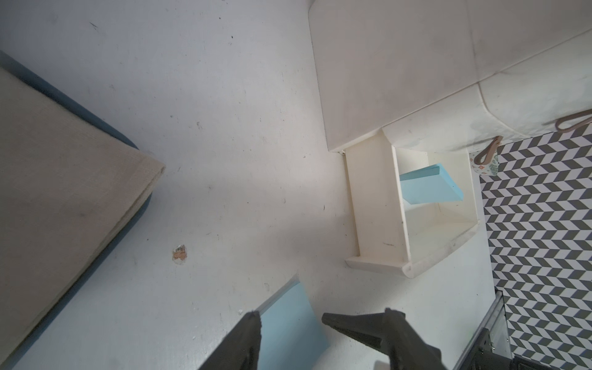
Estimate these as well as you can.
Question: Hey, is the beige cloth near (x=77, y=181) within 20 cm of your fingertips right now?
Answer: Yes

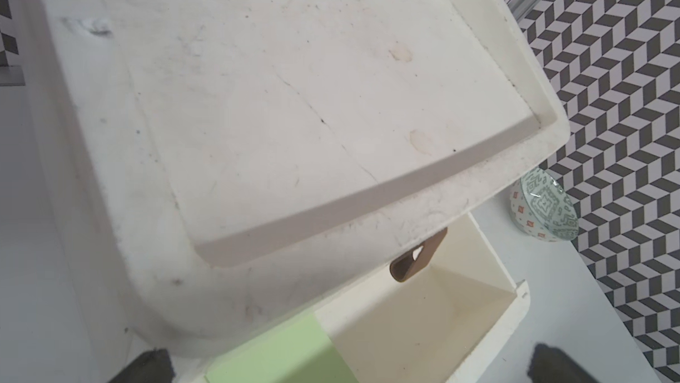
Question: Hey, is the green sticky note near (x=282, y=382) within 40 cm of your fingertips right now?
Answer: Yes

